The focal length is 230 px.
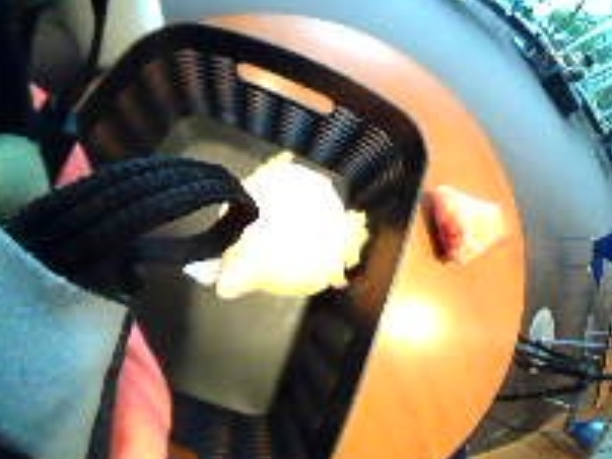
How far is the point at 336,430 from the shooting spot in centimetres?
13.0

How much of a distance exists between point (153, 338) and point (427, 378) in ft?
1.305

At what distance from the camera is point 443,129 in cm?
37.1

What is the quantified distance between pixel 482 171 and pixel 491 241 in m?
0.173

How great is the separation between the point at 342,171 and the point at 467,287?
0.275 m

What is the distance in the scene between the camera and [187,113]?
29.2cm

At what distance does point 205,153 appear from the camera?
28.9cm

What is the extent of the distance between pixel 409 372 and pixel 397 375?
0.021 m

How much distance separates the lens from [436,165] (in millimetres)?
349

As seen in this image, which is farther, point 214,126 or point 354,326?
point 214,126

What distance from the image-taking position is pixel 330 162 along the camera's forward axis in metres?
0.288

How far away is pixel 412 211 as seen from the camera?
6.76 inches

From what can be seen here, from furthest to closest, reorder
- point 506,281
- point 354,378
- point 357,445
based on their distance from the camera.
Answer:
point 506,281 > point 357,445 > point 354,378

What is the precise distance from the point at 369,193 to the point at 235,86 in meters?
0.194

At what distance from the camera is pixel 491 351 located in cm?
29.7

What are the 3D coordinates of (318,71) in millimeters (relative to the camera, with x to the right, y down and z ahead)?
(8, -143, 187)

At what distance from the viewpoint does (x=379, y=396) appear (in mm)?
260

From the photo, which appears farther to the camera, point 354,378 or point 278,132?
point 278,132

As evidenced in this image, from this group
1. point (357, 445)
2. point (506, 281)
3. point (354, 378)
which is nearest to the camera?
point (354, 378)

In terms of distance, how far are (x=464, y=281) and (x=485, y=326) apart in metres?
0.101

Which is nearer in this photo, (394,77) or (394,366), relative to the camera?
(394,366)

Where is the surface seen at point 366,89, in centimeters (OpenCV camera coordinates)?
(5.0, -12.4, 18.3)

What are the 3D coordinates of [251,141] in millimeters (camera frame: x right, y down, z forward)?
(-73, -118, 297)
